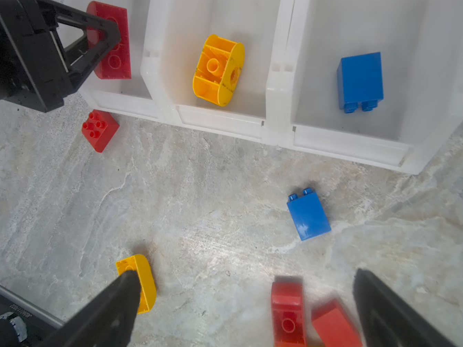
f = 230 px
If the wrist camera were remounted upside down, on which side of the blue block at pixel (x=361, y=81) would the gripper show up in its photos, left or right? right
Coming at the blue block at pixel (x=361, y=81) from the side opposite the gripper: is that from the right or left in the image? right
